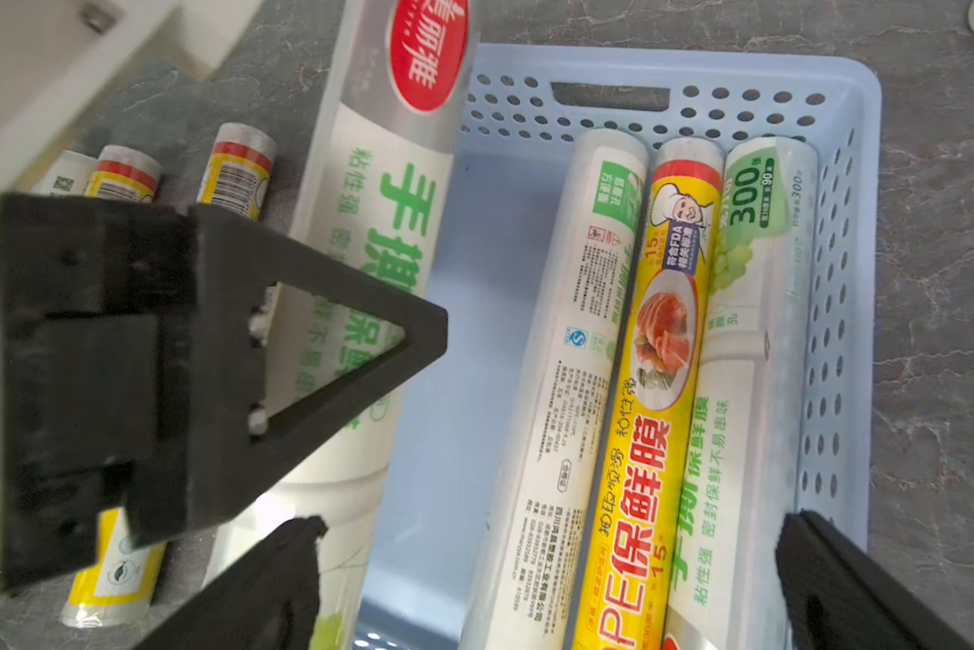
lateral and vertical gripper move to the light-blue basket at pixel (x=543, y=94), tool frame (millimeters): left: 3; up: 57
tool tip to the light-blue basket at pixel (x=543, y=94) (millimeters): 244
